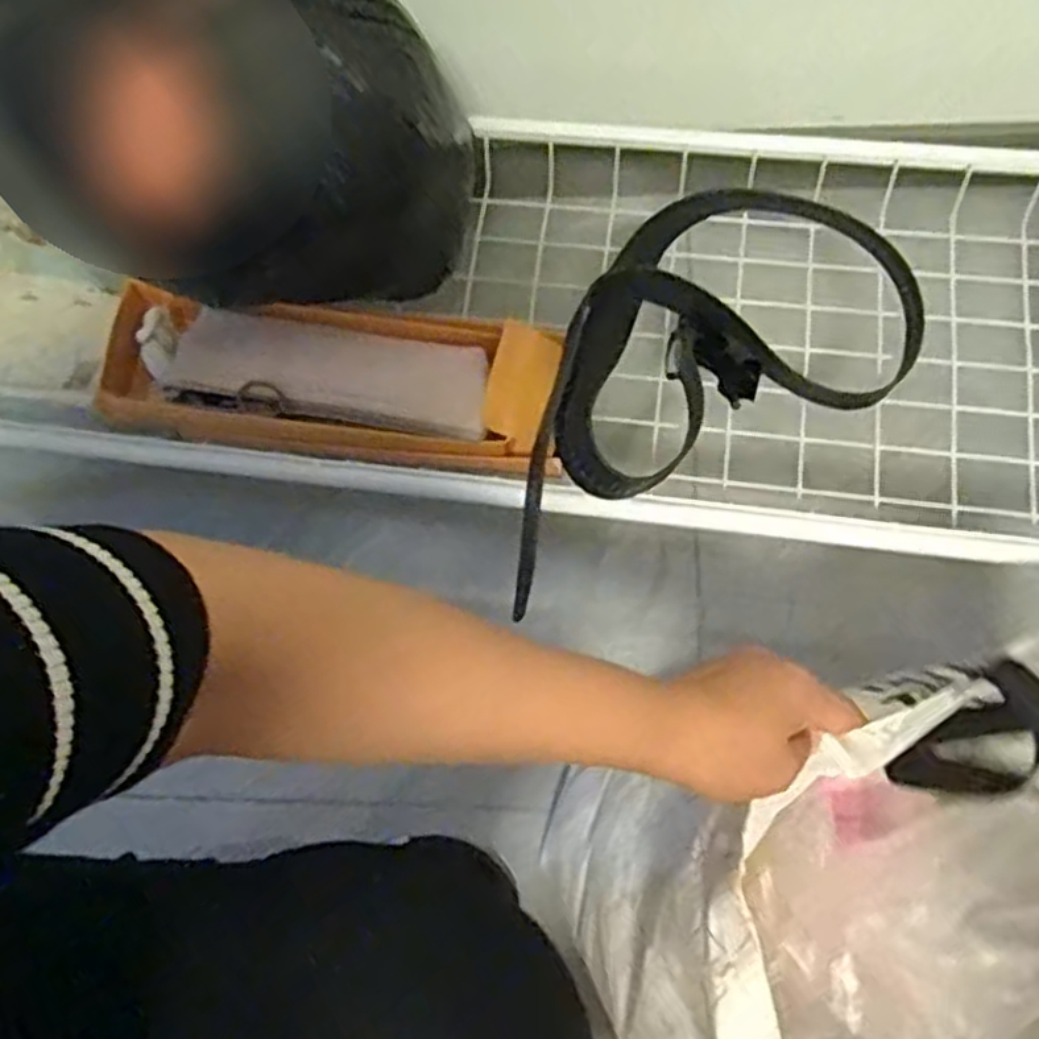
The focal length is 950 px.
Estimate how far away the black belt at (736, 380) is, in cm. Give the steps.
Endpoints: (519, 545), (923, 298)
True size ≈ 31.5 cm
Size in pixels = √((923 - 519)² + (545 - 298)²) = 474 px
Depth = focal length · true size / size in pixels = 950 · 31.5 / 474 = 63.1 cm
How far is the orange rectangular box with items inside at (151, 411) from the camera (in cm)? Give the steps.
Endpoints: (102, 358), (547, 402)
True size ≈ 29.7 cm
Size in pixels = √((547 - 102)² + (402 - 358)²) = 447 px
Depth = focal length · true size / size in pixels = 950 · 29.7 / 447 = 63.1 cm
